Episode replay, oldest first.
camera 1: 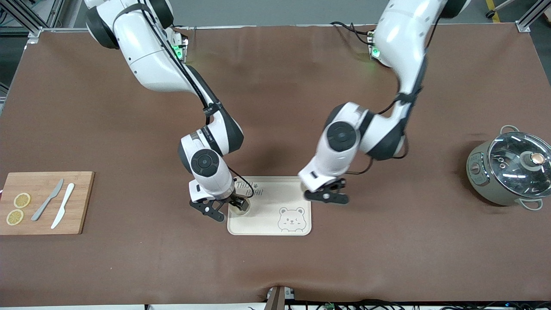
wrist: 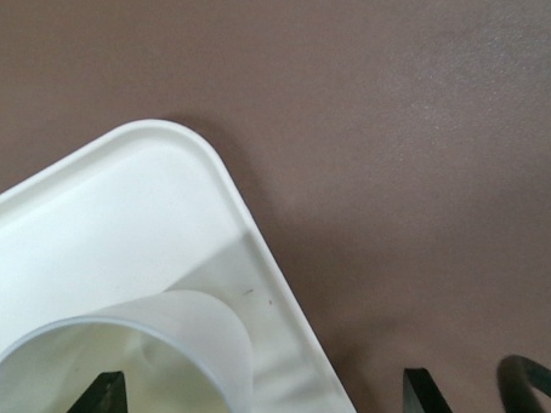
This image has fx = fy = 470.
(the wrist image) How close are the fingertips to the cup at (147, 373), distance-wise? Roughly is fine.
0.07 m
